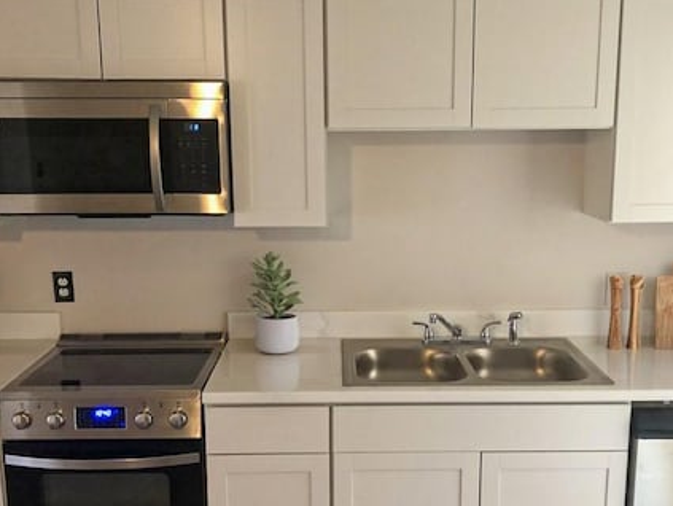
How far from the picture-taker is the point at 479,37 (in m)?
2.37

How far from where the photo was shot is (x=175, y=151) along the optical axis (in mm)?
2372

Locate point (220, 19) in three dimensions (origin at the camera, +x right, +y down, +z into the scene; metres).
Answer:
(-0.36, -0.71, 2.38)

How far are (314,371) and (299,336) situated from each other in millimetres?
395

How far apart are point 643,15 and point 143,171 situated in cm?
162

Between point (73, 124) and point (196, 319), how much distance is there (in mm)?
829

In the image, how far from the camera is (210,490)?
7.28ft

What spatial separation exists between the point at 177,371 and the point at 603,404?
1.32 metres

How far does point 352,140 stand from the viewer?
2.73m

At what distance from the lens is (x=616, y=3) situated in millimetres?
2351

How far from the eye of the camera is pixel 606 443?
7.21 feet

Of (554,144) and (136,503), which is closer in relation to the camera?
(136,503)

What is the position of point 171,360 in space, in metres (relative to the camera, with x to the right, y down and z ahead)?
(-0.56, 0.37, 2.57)

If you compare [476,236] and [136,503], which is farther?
[476,236]

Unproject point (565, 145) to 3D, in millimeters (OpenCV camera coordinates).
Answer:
(826, -385, 2731)

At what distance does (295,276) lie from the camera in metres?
2.80

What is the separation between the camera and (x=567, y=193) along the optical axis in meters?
2.76

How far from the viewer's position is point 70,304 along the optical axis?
2799 mm

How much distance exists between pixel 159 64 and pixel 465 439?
58.3 inches

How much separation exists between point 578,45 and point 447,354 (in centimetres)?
111

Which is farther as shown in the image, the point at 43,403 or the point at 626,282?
the point at 626,282
